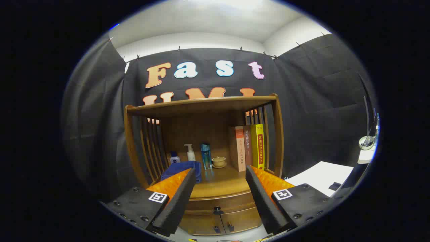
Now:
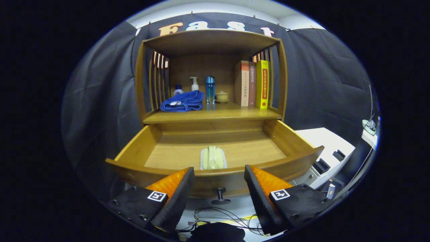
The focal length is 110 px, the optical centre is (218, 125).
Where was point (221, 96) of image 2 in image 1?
[218, 163]
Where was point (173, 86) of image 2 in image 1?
[169, 152]
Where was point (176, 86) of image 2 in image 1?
[172, 153]
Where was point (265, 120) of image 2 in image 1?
hidden
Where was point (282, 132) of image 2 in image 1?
hidden
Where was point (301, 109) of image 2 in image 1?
[297, 147]
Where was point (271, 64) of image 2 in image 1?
[266, 128]
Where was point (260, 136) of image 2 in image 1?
hidden
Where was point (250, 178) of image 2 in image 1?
on the gripper
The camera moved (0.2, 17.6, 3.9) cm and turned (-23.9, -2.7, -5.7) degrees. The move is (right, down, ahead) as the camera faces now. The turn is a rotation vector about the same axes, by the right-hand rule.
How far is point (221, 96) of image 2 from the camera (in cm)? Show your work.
Same point in image 1: (218, 163)
Lens distortion: too large to triangulate
Depth ≈ 62.2 cm
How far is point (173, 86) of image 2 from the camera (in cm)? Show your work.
Same point in image 1: (169, 152)
Lens distortion: too large to triangulate
Depth ≈ 64.8 cm
